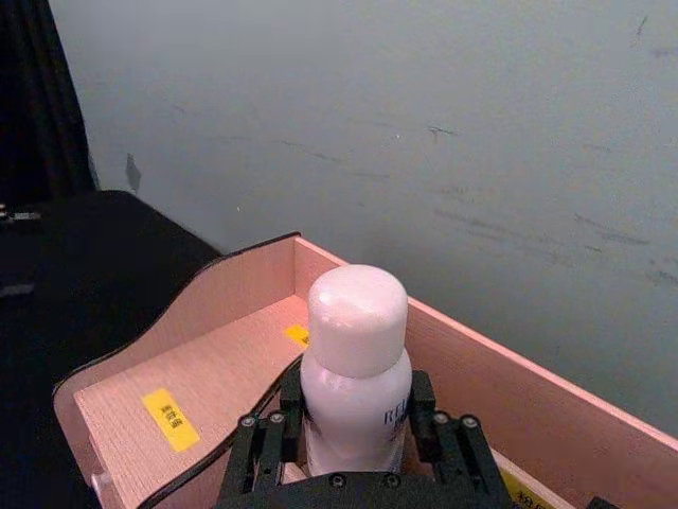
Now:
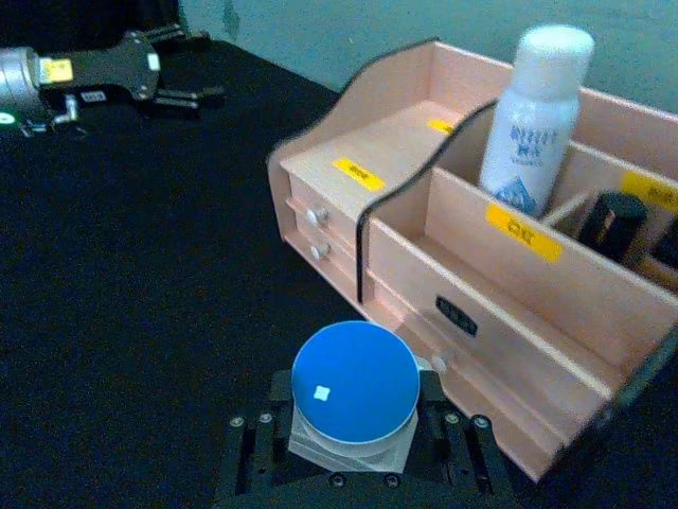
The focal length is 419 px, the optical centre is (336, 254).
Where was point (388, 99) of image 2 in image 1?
[239, 300]
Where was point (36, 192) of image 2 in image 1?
out of view
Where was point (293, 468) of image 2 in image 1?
out of view
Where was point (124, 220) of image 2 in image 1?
out of view
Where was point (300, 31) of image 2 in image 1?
[193, 192]
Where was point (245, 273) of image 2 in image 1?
out of view
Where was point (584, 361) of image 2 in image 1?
out of view
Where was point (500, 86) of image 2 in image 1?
hidden
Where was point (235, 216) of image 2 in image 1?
[41, 440]
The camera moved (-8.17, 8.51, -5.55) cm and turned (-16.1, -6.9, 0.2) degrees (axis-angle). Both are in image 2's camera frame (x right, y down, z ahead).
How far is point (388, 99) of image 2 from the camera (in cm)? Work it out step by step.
In image 1: (239, 300)
Lens distortion: small
Without the rotation = (239, 300) rotated by (16.1, 6.9, -0.2) degrees = (291, 182)
Parallax in x = 291 - 388 = -97 px
Pixels from centre = 291 - 336 = -45 px
Depth = (focal length * move right - pixels from centre * move ahead) / parallax = (419 * (-8.17) - (-45) * (-5.55)) / (-97) = (-3423.23 - 249.75) / (-97) = -3672.98 / (-97) = 37.9 cm
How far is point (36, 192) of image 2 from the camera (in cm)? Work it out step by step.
In image 1: out of view, so can't triangulate
Depth by eye: about 47.1 cm
